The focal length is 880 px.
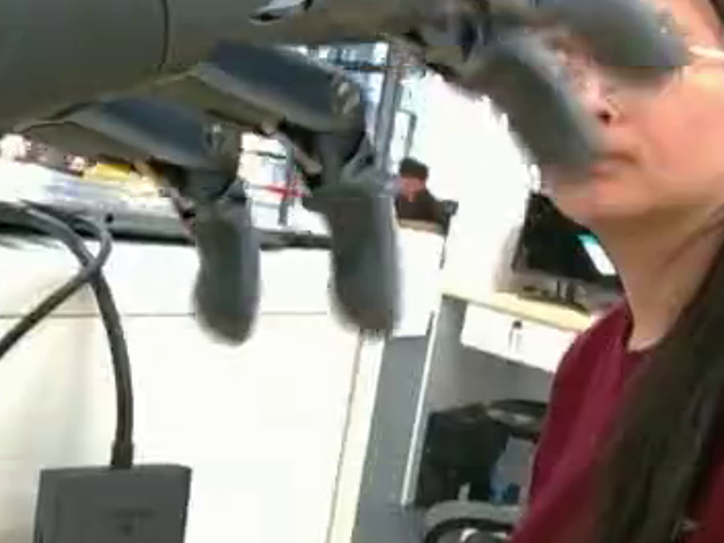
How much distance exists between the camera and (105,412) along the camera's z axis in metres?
0.347

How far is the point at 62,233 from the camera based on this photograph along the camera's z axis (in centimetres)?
34.4

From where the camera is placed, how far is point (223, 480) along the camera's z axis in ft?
1.294

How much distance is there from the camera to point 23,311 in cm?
31.5
